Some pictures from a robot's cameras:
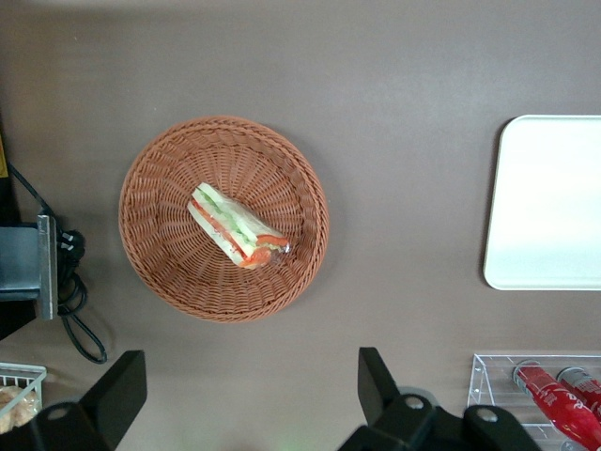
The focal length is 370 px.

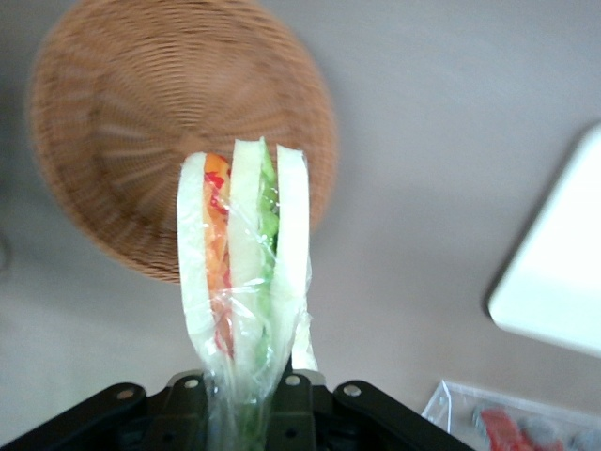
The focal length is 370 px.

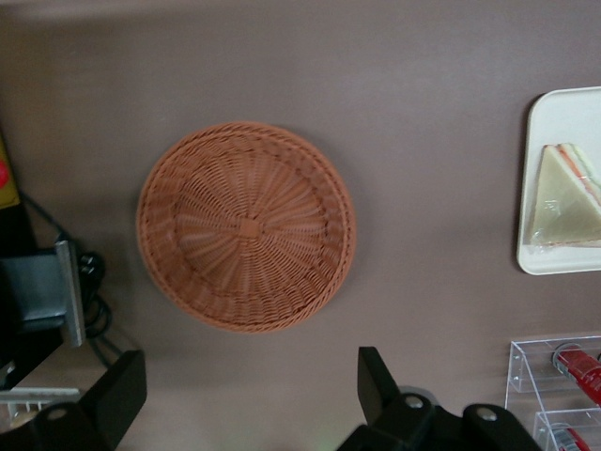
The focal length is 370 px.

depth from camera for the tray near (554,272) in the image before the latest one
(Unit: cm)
44.7 cm
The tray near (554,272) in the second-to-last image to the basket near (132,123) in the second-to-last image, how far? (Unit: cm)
52.0 cm
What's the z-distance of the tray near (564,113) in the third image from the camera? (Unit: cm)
50.0 cm
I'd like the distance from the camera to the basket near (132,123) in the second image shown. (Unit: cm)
37.9 cm
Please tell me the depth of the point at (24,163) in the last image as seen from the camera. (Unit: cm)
52.2 cm
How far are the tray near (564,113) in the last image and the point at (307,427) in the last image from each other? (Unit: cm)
63.2 cm
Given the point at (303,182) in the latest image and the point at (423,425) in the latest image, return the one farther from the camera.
The point at (303,182) in the latest image
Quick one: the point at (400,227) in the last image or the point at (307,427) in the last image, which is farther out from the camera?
The point at (307,427) in the last image
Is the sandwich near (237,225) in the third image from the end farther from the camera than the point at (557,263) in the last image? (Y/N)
N
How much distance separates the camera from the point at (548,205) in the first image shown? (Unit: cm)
55.7 cm
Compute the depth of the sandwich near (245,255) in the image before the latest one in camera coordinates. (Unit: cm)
13.4 cm
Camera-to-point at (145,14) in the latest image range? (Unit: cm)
47.4 cm
